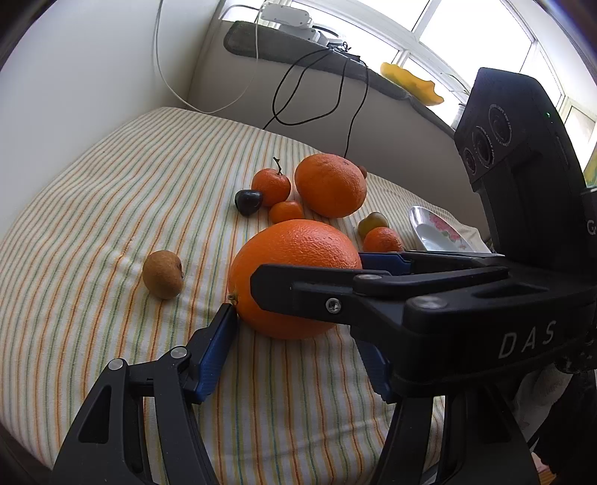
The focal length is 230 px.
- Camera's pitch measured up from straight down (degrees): 50
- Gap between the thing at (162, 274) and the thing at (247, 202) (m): 0.079
